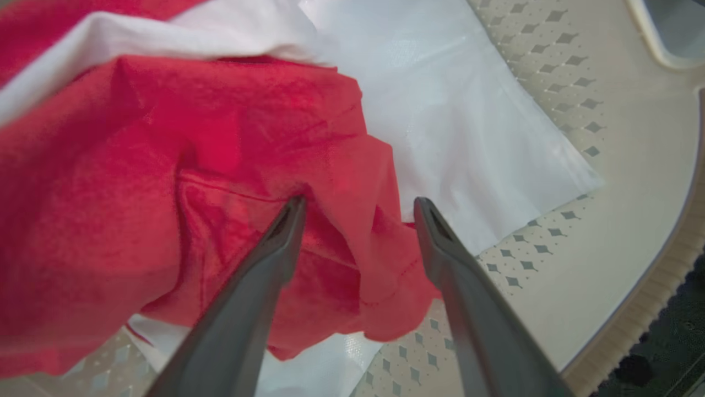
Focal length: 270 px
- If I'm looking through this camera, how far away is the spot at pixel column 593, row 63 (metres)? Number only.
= 0.129
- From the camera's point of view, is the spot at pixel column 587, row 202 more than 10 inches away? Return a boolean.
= False
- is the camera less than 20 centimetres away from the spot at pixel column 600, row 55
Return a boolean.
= True
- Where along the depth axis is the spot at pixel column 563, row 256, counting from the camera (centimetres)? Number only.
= 13.0
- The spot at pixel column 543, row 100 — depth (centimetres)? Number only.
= 15.8
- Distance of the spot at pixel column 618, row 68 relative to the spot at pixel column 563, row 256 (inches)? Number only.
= 3.8
